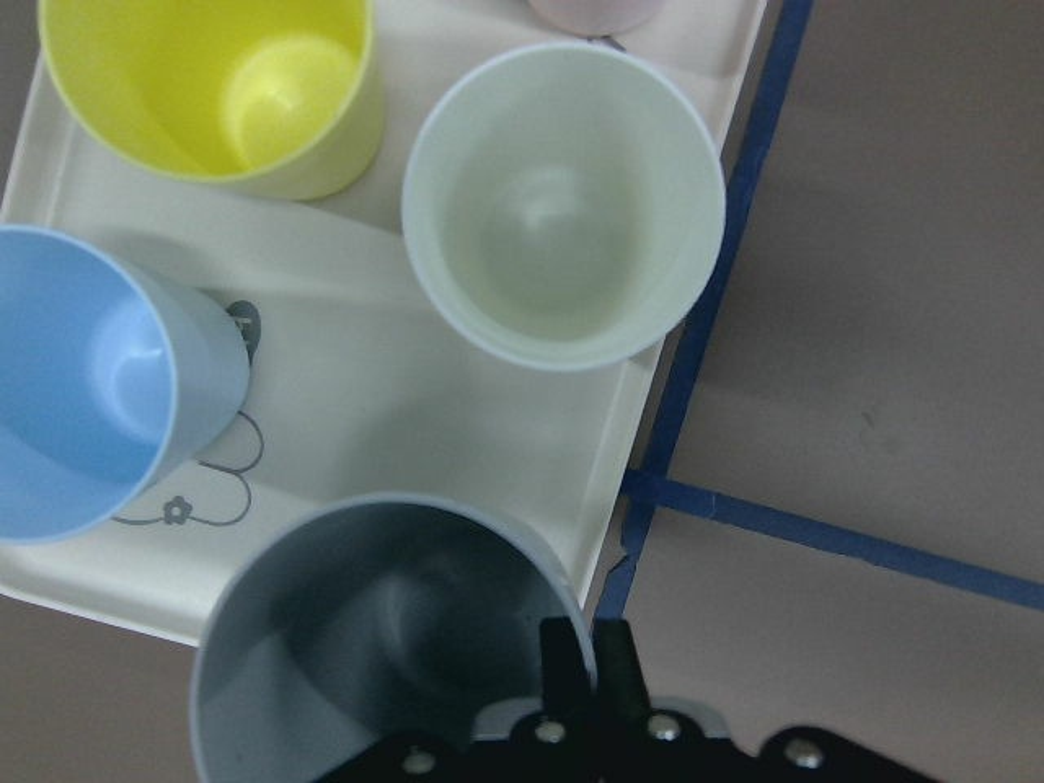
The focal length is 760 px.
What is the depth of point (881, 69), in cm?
26.2
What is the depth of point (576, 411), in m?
0.265
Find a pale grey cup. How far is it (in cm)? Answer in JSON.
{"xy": [389, 615], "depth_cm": 21.3}
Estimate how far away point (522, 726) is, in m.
0.114
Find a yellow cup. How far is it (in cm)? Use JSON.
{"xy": [248, 97], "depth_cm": 25.1}
